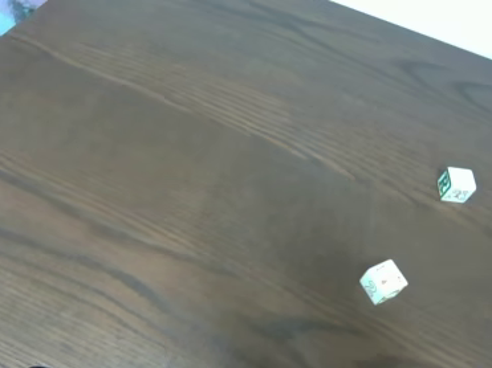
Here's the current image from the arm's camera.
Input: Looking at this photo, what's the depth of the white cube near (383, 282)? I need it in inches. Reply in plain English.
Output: It's roughly 16.7 in from the lens.
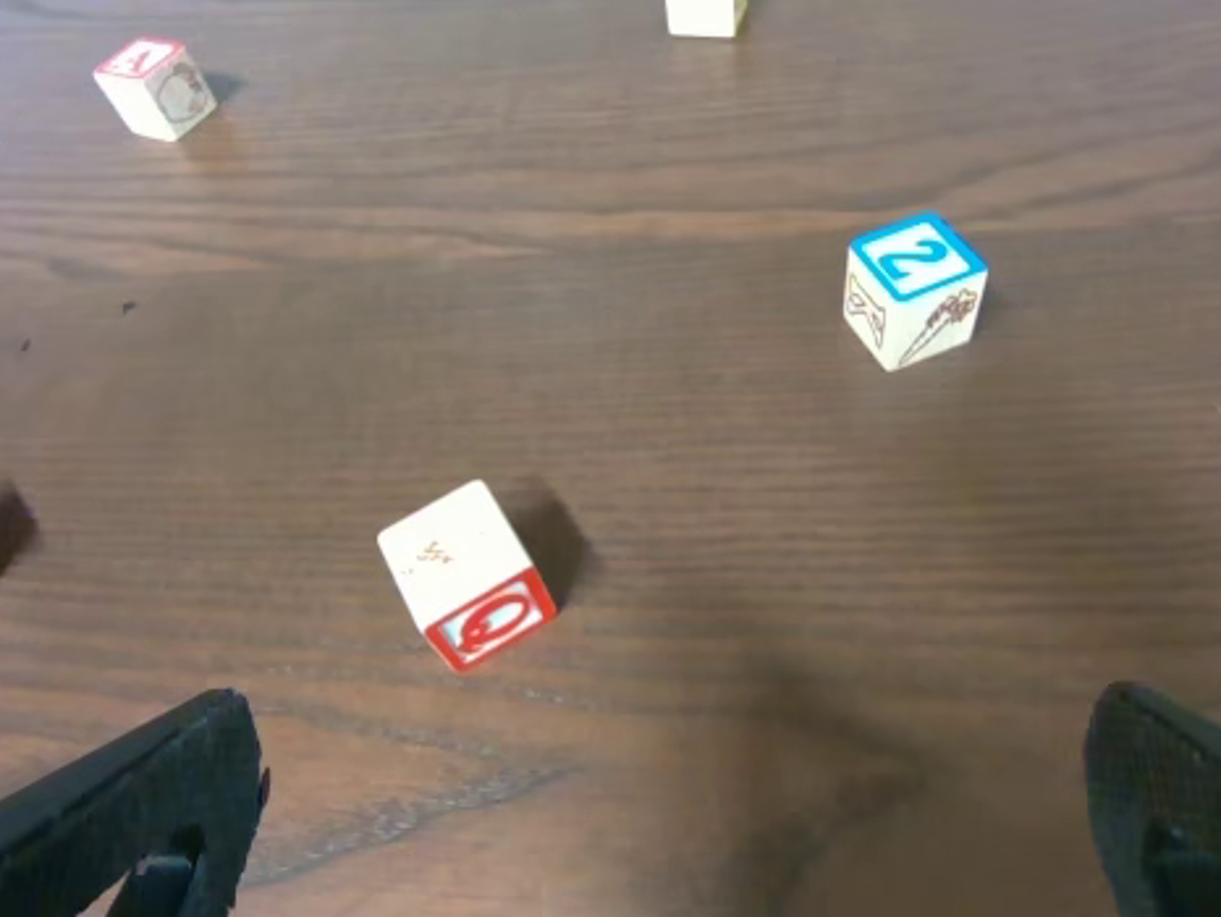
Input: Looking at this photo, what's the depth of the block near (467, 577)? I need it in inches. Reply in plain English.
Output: It's roughly 8.0 in from the lens.
